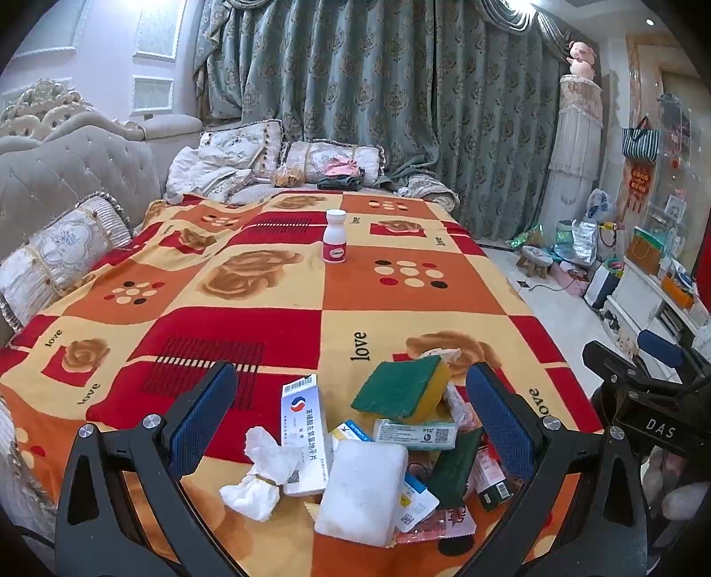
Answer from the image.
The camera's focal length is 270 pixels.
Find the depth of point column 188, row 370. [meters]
Looks like 0.303 m.
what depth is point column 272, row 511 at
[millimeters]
About 178 mm.
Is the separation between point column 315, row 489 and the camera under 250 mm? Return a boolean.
true
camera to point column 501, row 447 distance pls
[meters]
I'd estimate 0.071 m.
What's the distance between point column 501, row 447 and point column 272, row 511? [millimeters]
Close to 219 mm.
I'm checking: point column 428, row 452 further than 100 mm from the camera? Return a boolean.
true
